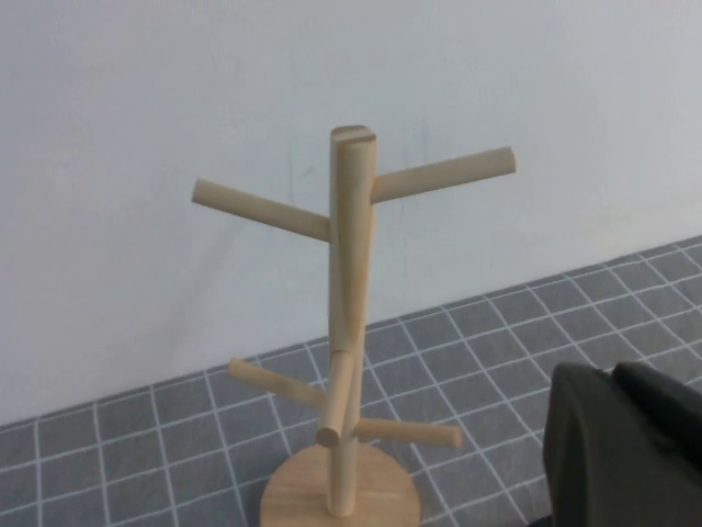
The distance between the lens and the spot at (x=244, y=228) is 53.8 centimetres.
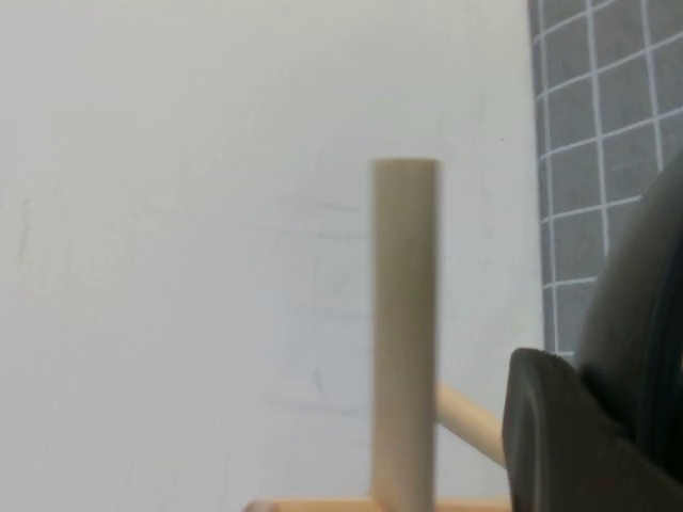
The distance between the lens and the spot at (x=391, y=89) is 43.0 centimetres.
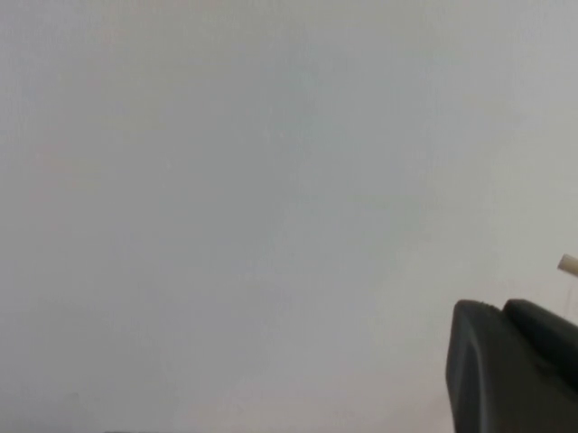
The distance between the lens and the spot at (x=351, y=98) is 52.0 centimetres.
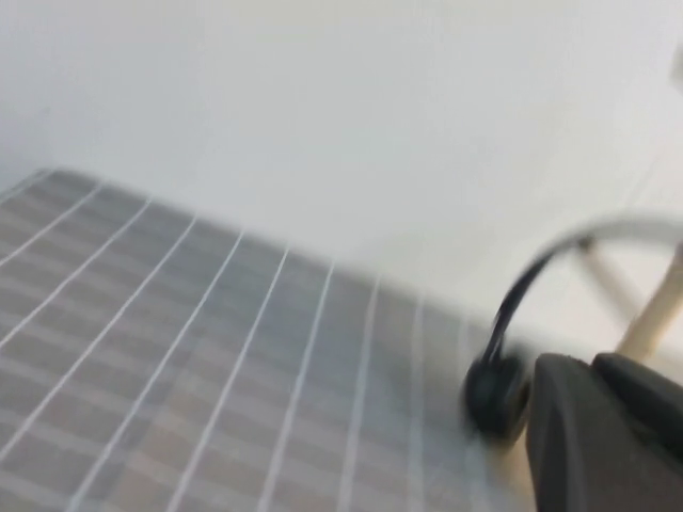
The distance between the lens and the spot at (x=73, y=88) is 60.2 centimetres.
